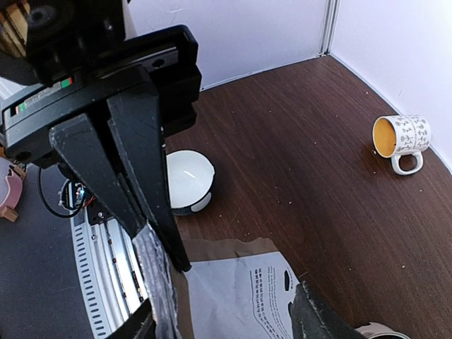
required lateral move for the white bowl @ (191, 169): Left.
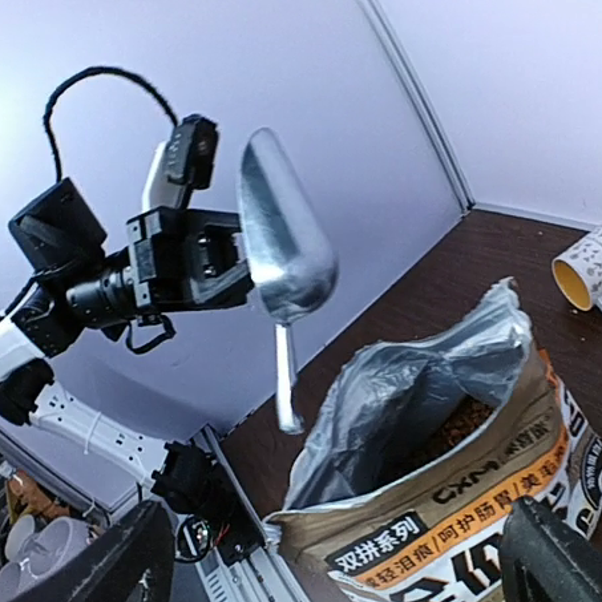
required lateral move for the bag @ (411, 541): Right.
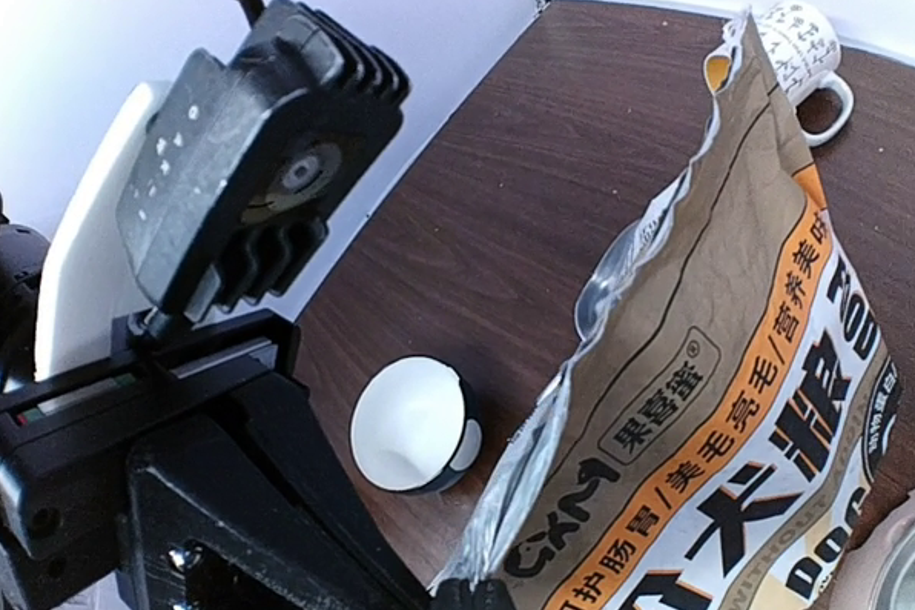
required lateral move for the bag @ (700, 450): Right.
